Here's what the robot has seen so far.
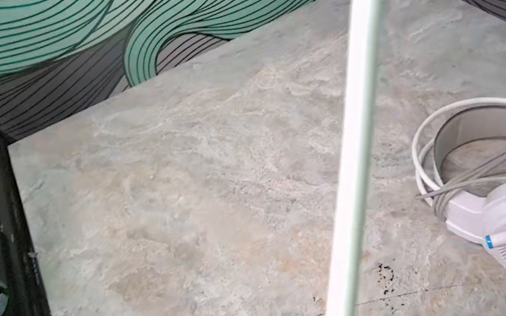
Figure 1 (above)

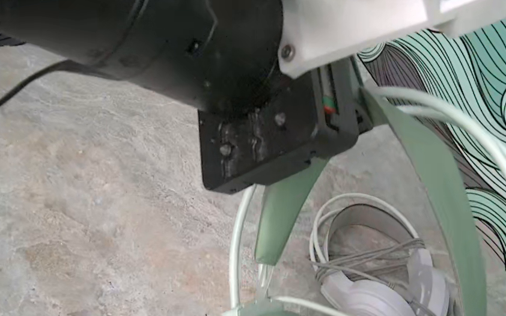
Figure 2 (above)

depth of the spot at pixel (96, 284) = 19 in
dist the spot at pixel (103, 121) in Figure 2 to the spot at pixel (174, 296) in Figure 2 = 10 in
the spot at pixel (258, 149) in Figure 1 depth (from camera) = 21 in
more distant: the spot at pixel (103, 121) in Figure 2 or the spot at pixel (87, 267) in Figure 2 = The spot at pixel (103, 121) in Figure 2
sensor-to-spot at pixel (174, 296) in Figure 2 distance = 19 in
